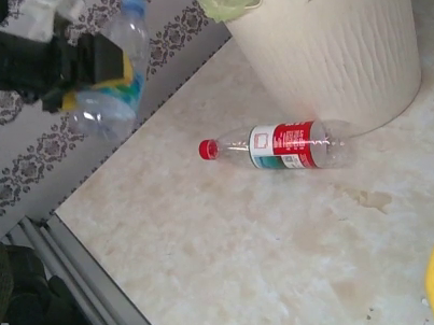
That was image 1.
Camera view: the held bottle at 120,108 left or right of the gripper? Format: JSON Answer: {"estimate": "left"}
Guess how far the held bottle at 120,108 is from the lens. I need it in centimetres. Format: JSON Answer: {"estimate_cm": 50.1}
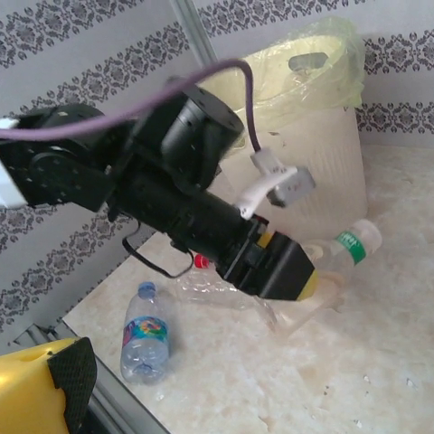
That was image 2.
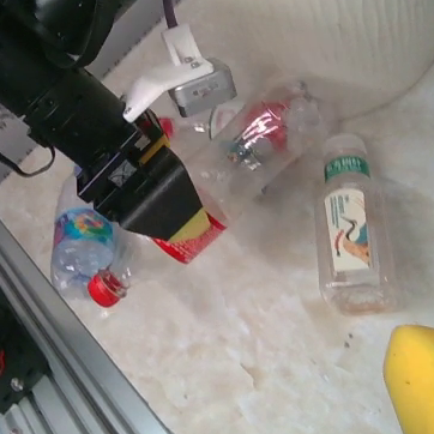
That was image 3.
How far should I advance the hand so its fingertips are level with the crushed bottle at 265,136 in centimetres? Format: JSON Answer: {"estimate_cm": 36.4}
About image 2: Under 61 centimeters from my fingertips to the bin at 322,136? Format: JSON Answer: {"estimate": true}
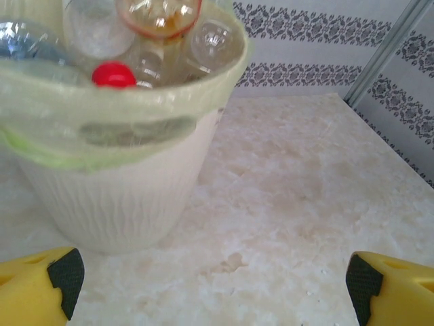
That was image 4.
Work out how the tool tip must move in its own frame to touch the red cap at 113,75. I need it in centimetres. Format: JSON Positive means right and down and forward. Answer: {"right_cm": -7.2, "down_cm": -4.7, "forward_cm": 12.8}
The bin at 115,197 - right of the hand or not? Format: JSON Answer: {"estimate": false}
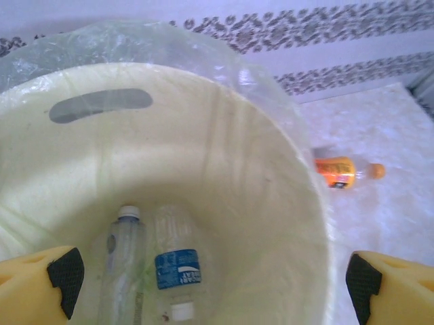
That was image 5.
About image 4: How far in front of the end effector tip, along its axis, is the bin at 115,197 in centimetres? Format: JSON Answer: {"estimate_cm": 15.7}
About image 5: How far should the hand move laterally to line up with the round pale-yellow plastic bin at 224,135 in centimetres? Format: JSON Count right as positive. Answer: {"right_cm": 0.9}
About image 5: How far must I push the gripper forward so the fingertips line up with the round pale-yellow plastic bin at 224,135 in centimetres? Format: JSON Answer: {"estimate_cm": 16.4}
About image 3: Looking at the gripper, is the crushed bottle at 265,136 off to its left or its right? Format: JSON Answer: {"estimate": "right"}
